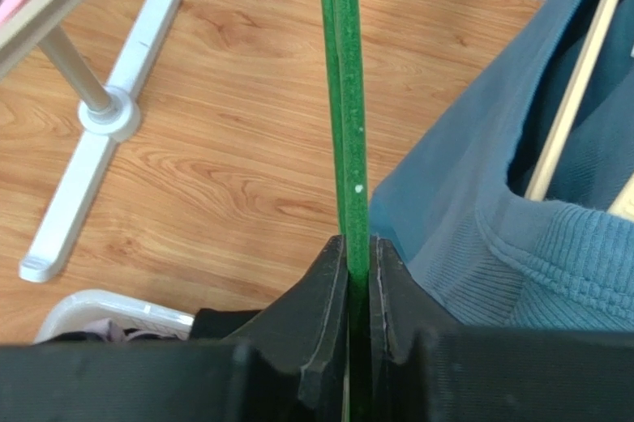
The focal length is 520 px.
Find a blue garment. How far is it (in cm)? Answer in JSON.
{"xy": [524, 263], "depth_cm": 18.2}
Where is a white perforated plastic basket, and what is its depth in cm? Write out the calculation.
Position in the image: (88, 305)
Opposite edges: (47, 316), (182, 312)
Apparent span = √((182 - 47)² + (316 - 312)²) = 135 px
Physical span ≈ 10.6 cm
Distance = focal length · physical span / apparent span = 520 · 10.6 / 135 = 40.8 cm
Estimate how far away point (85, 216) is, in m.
0.546
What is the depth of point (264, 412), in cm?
4.3
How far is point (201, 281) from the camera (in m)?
0.535
